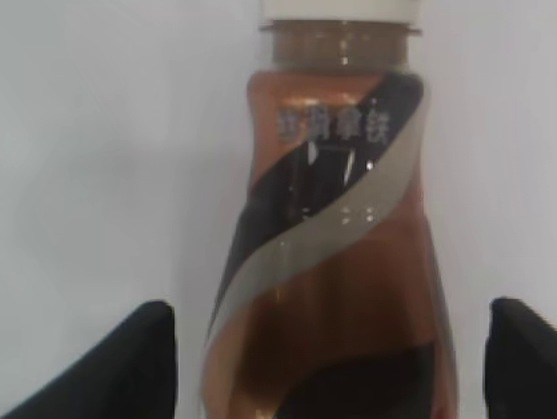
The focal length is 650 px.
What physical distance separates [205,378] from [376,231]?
0.05 meters

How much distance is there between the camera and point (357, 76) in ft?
0.40

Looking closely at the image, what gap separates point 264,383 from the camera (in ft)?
0.42

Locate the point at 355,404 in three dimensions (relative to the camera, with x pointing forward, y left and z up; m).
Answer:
(0.124, -0.014, -0.036)

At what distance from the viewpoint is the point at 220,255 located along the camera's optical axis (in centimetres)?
17.2

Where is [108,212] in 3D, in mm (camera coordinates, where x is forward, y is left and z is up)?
(166, 42, -1)

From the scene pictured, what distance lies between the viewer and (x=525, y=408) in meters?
0.10

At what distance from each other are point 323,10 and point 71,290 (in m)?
0.10

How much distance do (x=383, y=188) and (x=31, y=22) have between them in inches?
3.55

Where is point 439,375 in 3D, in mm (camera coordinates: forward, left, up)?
(131, -32, -33)

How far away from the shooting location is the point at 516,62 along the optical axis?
6.58 inches

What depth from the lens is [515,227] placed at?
179 millimetres

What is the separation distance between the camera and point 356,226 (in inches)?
4.89

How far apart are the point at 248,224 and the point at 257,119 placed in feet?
0.07

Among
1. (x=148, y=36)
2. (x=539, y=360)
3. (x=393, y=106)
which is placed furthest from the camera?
(x=148, y=36)

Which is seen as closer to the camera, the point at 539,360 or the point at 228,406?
the point at 539,360

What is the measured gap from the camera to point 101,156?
16.2 cm

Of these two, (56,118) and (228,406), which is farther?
(56,118)

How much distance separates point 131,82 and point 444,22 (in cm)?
7.9

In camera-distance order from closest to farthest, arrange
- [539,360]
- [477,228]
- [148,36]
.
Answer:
[539,360] < [148,36] < [477,228]

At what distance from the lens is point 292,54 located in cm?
12.6

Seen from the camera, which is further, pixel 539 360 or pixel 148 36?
pixel 148 36
